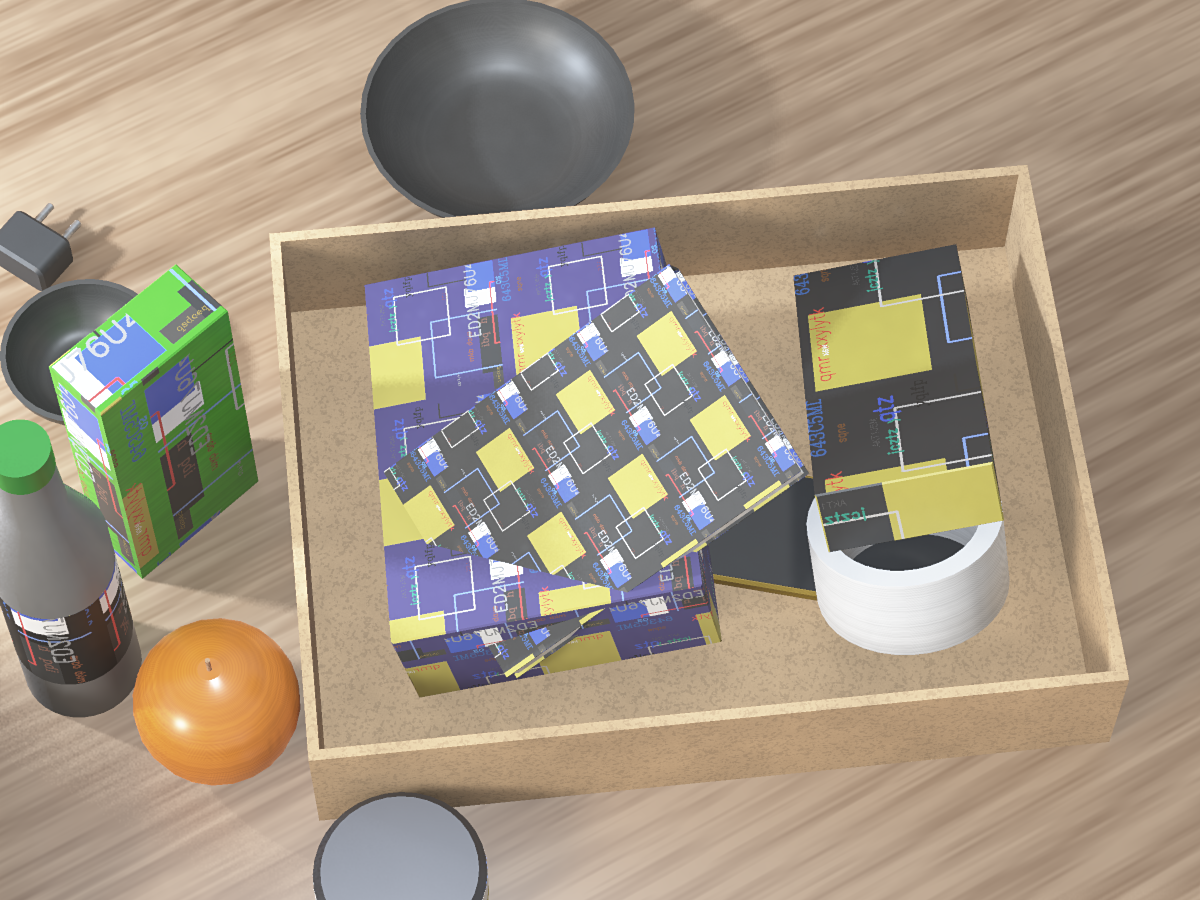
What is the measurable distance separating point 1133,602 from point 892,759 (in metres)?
0.157

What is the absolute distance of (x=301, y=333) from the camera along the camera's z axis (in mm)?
1881

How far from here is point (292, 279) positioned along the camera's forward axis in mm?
1858

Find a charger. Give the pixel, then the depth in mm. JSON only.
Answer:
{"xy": [35, 248], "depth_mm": 1882}

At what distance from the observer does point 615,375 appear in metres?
1.711

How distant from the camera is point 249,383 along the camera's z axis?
1870 millimetres

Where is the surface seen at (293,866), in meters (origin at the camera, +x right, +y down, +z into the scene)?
(-0.152, 0.207, 1.738)

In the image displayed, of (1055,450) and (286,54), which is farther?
(286,54)

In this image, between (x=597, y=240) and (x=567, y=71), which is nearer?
(x=597, y=240)

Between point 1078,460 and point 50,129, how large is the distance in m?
0.605

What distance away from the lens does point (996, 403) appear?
6.106 ft

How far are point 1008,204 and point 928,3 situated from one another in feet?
0.569

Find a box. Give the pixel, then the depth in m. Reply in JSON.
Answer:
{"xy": [158, 418], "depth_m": 1.707}

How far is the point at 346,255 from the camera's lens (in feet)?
6.046

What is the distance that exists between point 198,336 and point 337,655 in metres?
0.202

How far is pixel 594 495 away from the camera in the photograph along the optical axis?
5.607 ft

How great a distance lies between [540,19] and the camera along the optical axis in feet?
6.393

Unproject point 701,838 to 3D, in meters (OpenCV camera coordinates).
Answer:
(0.051, 0.194, 1.746)

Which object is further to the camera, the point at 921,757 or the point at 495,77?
the point at 495,77
